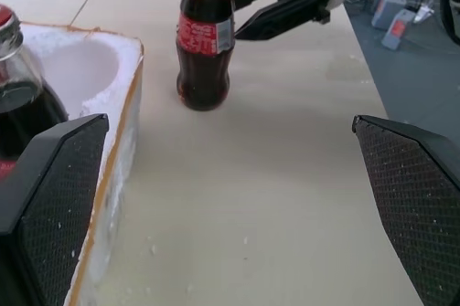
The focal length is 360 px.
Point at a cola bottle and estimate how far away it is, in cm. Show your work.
Position in the image: (205, 40)
Edge pixels: (179, 17), (233, 17)
Size in the image = 233 - 179 = 54 px
Actual size ≈ 4.8 cm
Depth = focal length * actual size / size in the image = 360 * 4.8 / 54 = 32.0 cm
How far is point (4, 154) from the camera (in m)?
0.186
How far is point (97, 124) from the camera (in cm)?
9.5
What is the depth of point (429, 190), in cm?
7.0
